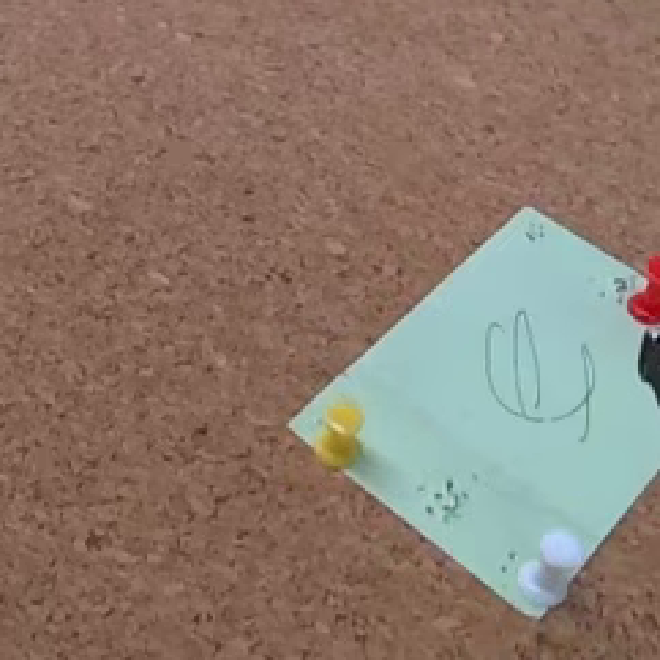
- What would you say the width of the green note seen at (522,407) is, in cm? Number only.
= 5.0
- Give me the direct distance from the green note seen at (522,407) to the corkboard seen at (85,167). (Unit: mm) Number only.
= 99
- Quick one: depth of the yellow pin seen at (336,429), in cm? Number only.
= 17.5
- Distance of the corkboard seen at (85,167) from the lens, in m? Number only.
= 0.226
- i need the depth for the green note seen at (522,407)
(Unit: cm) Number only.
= 18.8
